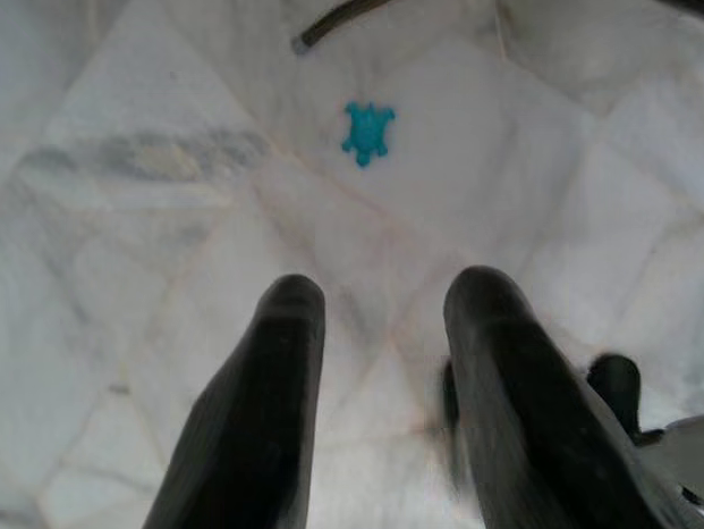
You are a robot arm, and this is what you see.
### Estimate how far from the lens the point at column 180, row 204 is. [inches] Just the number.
27.0

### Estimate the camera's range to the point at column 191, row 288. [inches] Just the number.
26.7

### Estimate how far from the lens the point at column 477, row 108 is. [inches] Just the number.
26.2

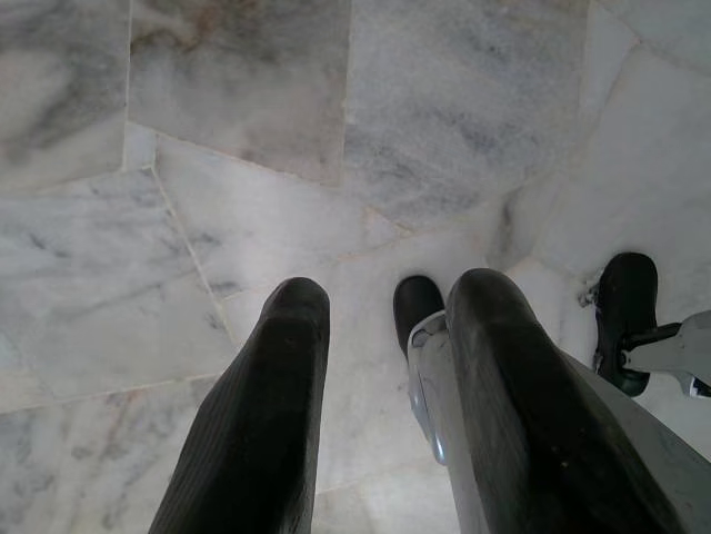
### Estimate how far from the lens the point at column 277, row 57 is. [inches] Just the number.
24.1

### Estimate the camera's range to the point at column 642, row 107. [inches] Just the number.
23.6

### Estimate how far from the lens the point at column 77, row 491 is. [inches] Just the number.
27.0

